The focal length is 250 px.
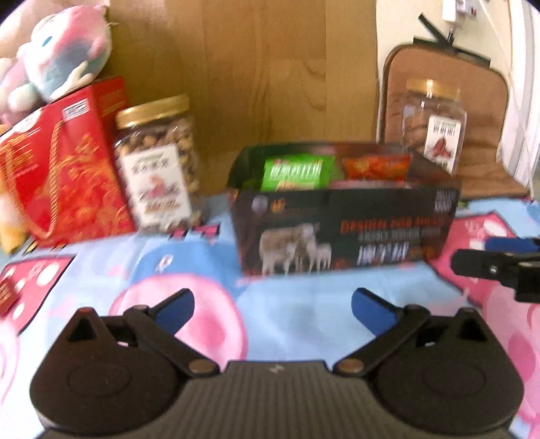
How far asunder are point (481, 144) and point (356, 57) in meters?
0.351

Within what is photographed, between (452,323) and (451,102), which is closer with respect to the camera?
(452,323)

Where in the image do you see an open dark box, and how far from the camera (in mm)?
[344,226], 189 mm

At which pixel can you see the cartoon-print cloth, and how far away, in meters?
[297,304], 0.192 meters

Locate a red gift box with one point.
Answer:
(64, 162)

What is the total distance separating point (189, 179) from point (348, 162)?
16.9 cm

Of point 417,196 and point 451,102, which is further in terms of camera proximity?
point 451,102

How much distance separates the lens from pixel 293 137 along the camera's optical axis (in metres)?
0.380

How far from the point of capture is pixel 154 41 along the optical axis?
25.0 centimetres

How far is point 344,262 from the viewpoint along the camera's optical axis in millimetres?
209

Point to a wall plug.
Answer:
[455, 10]

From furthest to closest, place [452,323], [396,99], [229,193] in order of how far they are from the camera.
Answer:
[396,99] > [229,193] > [452,323]

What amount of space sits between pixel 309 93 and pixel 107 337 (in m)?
0.383

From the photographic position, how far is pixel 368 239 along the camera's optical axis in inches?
7.74

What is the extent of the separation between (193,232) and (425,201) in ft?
0.785

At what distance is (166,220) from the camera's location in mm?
269

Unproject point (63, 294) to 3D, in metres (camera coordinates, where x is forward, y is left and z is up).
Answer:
(0.195, 0.232, -0.068)

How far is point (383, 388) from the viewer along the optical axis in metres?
0.048

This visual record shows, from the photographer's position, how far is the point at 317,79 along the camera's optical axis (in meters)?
0.326

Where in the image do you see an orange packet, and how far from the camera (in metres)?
(374, 166), 0.241 metres

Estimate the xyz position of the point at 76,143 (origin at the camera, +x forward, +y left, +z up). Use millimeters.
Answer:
(199, 220, 97)

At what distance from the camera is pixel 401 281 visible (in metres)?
0.200

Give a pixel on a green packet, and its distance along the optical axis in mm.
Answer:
(294,172), 227 mm
